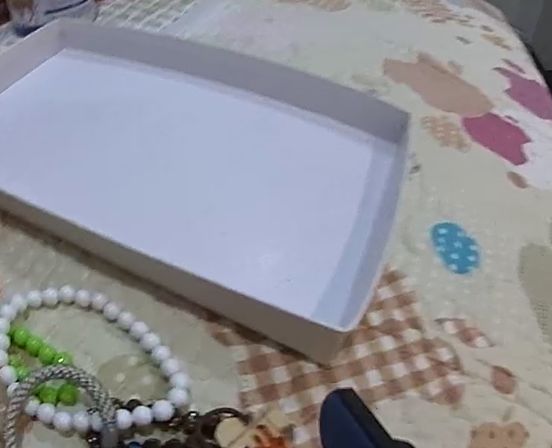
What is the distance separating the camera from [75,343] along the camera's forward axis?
0.676 feet

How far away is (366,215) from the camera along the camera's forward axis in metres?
0.298

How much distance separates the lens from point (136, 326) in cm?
21.2

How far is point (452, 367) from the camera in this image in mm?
236

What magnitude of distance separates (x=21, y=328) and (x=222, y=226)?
12.9cm

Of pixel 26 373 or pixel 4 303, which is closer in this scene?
pixel 26 373

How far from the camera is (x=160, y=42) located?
1.176 ft

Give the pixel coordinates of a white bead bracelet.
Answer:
(130, 324)

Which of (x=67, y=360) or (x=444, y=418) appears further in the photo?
(x=444, y=418)

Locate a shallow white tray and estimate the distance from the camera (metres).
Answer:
(383,231), 0.265 metres

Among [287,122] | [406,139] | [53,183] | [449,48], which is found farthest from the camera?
[449,48]

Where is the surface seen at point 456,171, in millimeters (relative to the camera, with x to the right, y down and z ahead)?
(151, -44, 354)

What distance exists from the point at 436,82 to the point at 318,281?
308 millimetres

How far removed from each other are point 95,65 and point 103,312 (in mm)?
262

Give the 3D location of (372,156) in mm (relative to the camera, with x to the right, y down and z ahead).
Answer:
(75, -50, 340)

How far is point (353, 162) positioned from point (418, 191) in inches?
2.10

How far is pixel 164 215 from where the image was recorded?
0.880 ft

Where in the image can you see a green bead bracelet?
(26,347)

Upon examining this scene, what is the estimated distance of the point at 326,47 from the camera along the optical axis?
459 millimetres

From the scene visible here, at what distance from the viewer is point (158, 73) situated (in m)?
0.371
